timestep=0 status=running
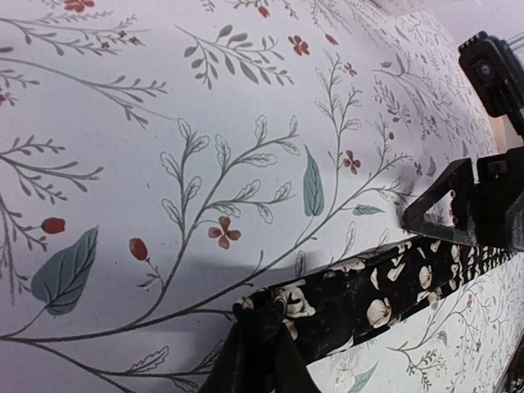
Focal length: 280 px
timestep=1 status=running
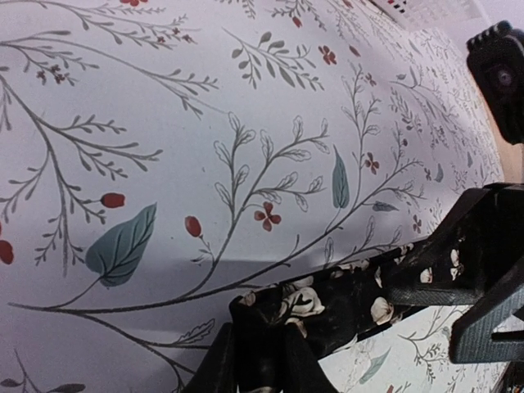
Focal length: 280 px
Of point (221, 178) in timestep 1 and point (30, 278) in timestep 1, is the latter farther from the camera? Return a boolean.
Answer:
False
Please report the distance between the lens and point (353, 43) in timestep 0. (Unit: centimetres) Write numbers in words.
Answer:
Nineteen centimetres
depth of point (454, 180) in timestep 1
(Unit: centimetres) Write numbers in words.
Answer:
Twenty-four centimetres
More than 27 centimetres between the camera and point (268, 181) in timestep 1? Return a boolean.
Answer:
False
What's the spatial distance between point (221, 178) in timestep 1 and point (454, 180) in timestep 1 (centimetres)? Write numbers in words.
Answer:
Twenty-six centimetres
